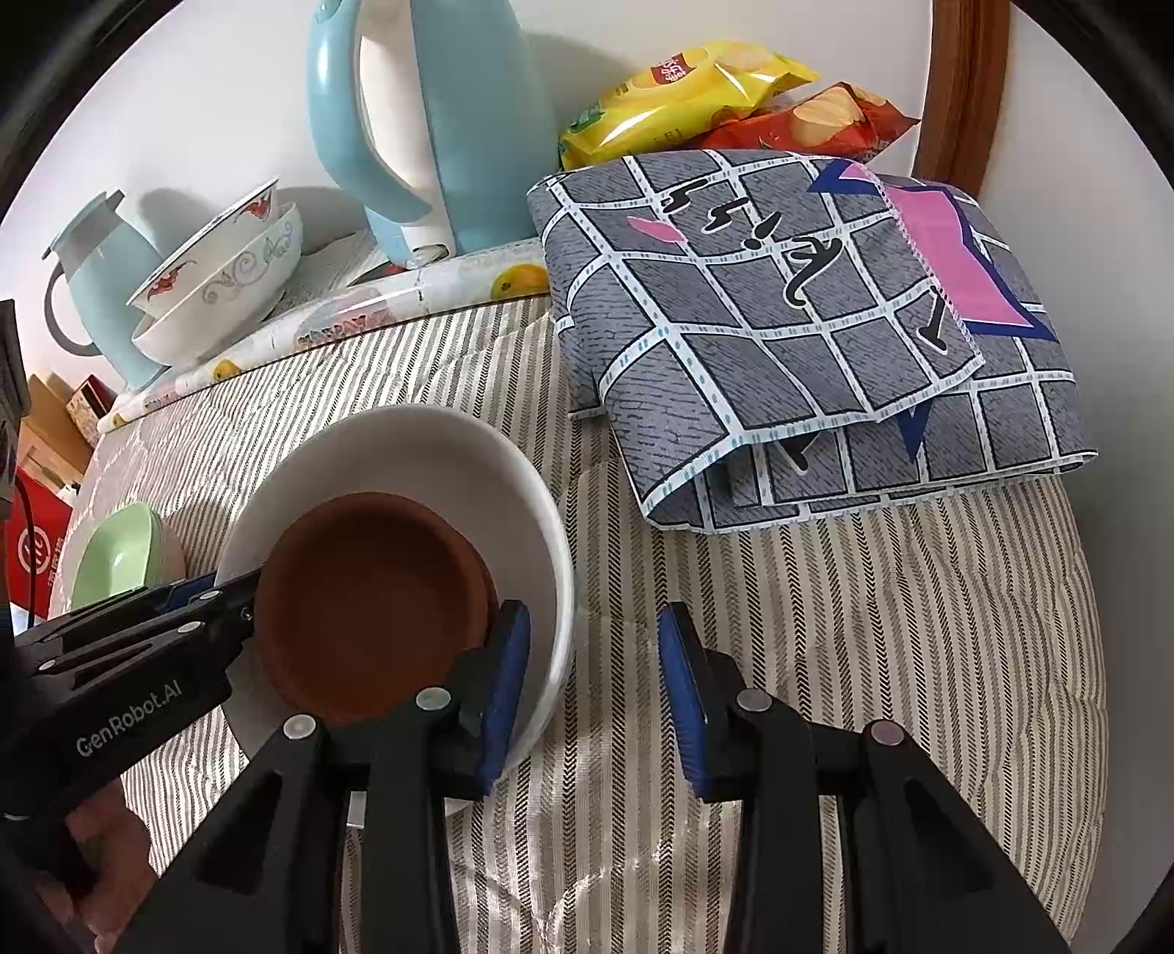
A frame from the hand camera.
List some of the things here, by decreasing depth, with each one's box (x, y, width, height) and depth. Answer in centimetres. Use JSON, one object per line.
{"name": "folded gray cloth", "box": [529, 150, 566, 382], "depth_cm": 14.9}
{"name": "brown bowl", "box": [255, 492, 242, 234], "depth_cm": 11.4}

